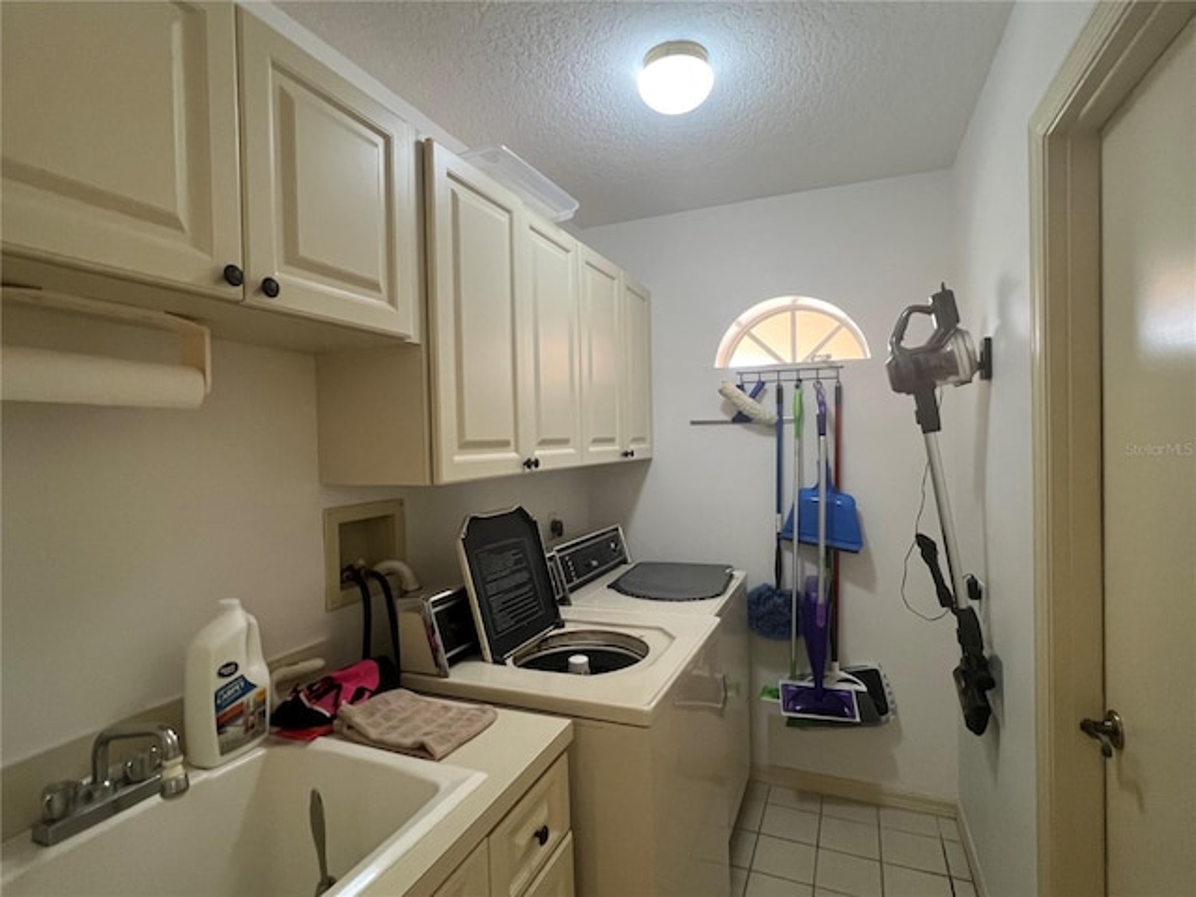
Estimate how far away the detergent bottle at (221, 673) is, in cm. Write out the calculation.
Endpoints: (231, 597), (224, 763)
Actual span ≈ 31.6 cm
Apparent span = √((231 - 224)² + (763 - 597)²) = 166 px
Focal length ≈ 570 px
Distance from the camera = focal length × actual span / apparent span = 570 × 31.6 / 166 = 108.5 cm
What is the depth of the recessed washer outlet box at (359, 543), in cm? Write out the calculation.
Endpoints: (353, 503), (353, 603)
Actual span ≈ 27.7 cm
Apparent span = 603 - 503 = 100 px
Distance from the camera = focal length × actual span / apparent span = 570 × 27.7 / 100 = 157.9 cm
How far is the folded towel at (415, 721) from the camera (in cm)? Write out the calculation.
Endpoints: (339, 709), (476, 736)
Actual span ≈ 29.4 cm
Apparent span = √((476 - 339)² + (736 - 709)²) = 140 px
Distance from the camera = focal length × actual span / apparent span = 570 × 29.4 / 140 = 119.7 cm
